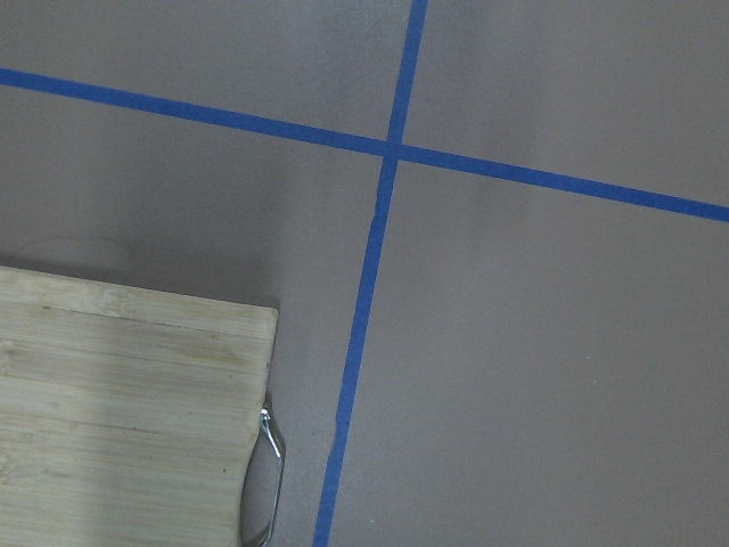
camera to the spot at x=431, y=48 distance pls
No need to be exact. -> It's about 349 millimeters away.
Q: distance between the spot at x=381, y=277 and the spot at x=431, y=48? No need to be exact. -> About 155 millimeters apart.
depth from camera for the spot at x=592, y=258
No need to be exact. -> That's 359 millimeters.
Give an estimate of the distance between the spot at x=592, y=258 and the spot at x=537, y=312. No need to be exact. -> Close to 54 millimeters.
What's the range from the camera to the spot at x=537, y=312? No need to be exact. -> Approximately 358 millimeters.
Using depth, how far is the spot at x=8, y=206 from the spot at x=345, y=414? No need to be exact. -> approx 255 millimeters
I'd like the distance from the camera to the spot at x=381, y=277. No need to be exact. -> It's about 351 millimeters away.
